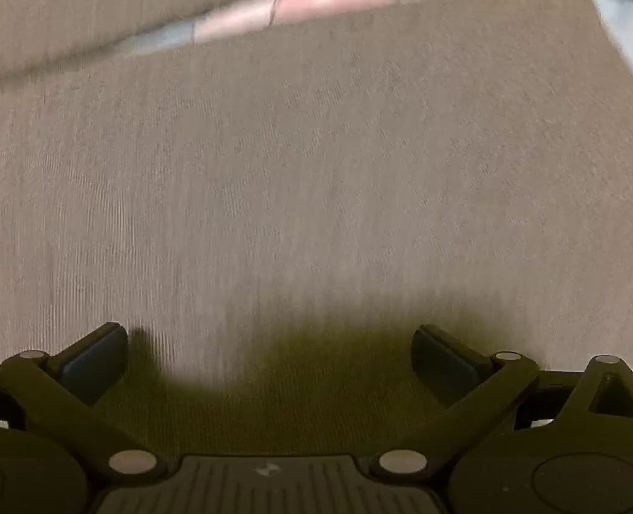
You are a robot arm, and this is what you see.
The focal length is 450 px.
Depth of point column 115, row 184 from the viewer?
Answer:
Point column 115, row 184 sits about 0.180m away.
Where along the depth axis is point column 215, row 249, counting from the camera?
Answer:
0.170m or so.
From where this photo was taken, how far away is point column 175, row 104?
Answer:
Maybe 0.201m.
Is point column 166, row 52 nearer the camera than point column 304, row 230 is? Yes or no?
Answer:
No
Estimate depth: point column 387, row 313.
Answer:
It's roughly 0.163m from the lens.
Q: distance between point column 166, row 52 and point column 304, row 230?
Answer:
They're about 0.129m apart.
Depth of point column 603, row 221 from the viewer?
Answer:
0.186m.
